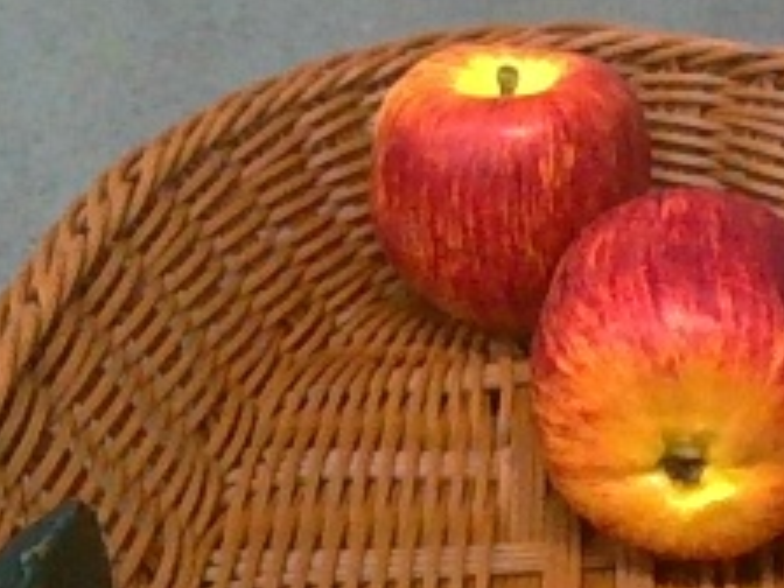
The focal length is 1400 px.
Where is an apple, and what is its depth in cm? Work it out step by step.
Position in the image: (691, 355)
Endpoints: (689, 187), (689, 558)
Apparent size = 558 - 187 = 371 px
Real size ≈ 7.4 cm
Depth = focal length · real size / apparent size = 1400 · 7.4 / 371 = 27.9 cm
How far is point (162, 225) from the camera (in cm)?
32.2
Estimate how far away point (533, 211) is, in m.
0.316
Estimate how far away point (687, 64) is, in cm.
38.7
